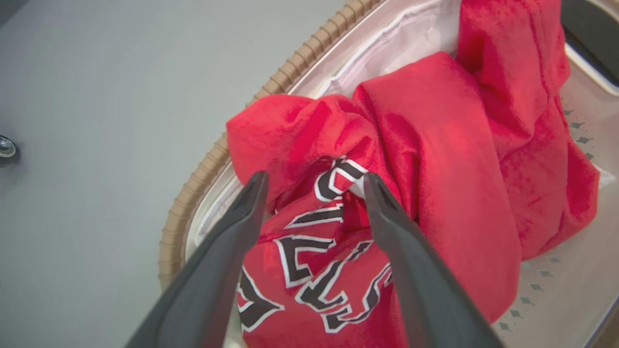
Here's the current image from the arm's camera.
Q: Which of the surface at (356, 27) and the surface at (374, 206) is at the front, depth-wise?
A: The surface at (374, 206).
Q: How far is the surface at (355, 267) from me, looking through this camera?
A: Approximately 11.9 centimeters.
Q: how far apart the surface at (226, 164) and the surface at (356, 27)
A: Approximately 11.4 centimeters.
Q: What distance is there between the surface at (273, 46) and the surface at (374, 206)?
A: Approximately 26.4 centimeters.
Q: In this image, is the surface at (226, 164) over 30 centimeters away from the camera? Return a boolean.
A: False
